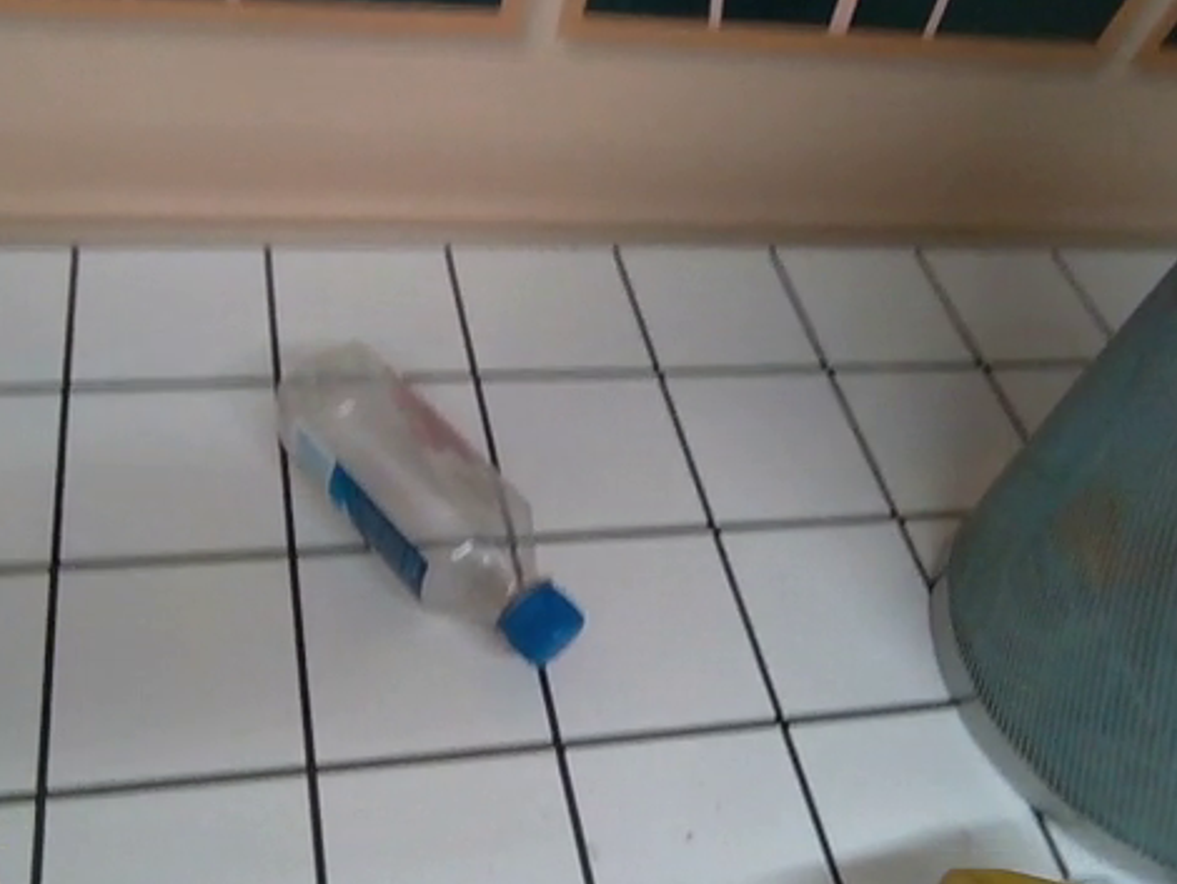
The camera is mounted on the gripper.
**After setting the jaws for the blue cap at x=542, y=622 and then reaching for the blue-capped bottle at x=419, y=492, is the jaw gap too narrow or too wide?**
Too narrow.

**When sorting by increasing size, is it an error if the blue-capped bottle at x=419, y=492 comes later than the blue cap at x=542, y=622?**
No.

